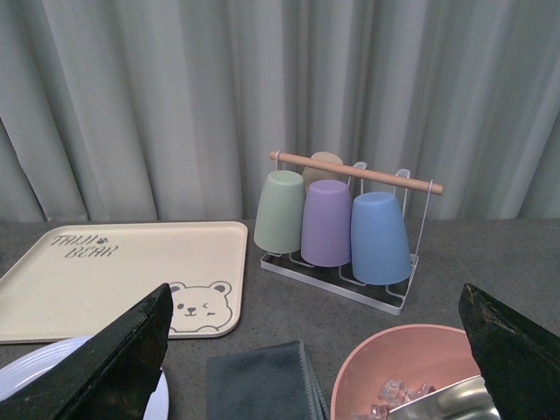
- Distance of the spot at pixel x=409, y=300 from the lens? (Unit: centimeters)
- 50.7 centimeters.
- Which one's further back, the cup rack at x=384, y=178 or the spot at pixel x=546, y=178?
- The spot at pixel x=546, y=178 is the farther one.
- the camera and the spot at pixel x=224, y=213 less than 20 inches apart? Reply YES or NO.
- NO
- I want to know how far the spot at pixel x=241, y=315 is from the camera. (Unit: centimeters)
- Roughly 48.7 centimeters.
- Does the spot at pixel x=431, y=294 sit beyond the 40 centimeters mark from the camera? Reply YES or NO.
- YES
